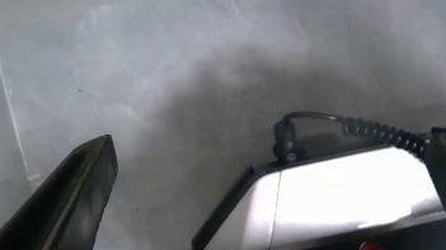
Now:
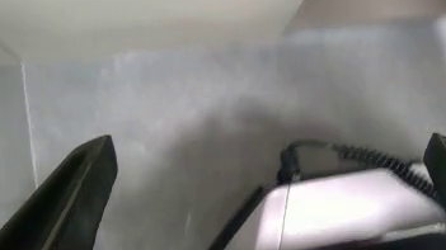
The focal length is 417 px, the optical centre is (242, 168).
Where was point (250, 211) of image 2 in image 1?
[239, 197]
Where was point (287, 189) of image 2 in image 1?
[279, 174]
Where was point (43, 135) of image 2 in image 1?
[22, 102]
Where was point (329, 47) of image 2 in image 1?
out of view
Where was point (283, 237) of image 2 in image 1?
[276, 228]
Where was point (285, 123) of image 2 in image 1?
[293, 73]
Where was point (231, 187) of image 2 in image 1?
[233, 148]
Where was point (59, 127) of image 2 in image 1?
[37, 92]
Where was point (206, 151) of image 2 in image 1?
[203, 110]
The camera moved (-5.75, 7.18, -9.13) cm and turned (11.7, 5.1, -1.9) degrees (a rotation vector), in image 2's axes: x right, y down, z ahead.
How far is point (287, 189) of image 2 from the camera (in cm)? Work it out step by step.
Same point in image 1: (279, 174)
Lens distortion: small
With the camera's turn undone = (279, 174) rotated by (-11.7, -5.1, 1.9) degrees = (240, 261)
Shift in y = 261 - 189 = 72 px
Pixels from centre = 261 - 168 = 93 px
Depth = (focal length * move down - pixels from centre * move ahead) / shift = (417 * 7.18 - 93 * (-9.13)) / 72 = (2994.06 - (-849.09)) / 72 = 3843.15 / 72 = 53.4 cm
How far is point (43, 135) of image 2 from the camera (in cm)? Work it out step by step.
Same point in image 1: (22, 102)
Lens distortion: small
With the camera's turn undone = (22, 102) rotated by (-11.7, -5.1, 1.9) degrees = (-24, 178)
Shift in x = -24 - 43 = -67 px
Pixels from centre = -24 - 242 = -266 px
Depth = (focal length * move right - pixels from centre * move ahead) / shift = (417 * (-5.75) - (-266) * (-9.13)) / (-67) = (-2397.75 - 2428.58) / (-67) = -4826.33 / (-67) = 72.0 cm
